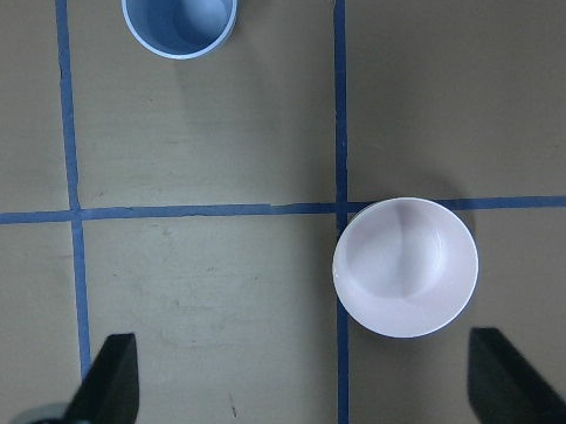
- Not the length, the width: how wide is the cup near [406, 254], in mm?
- 119 millimetres
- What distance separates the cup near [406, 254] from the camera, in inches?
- 19.1 inches
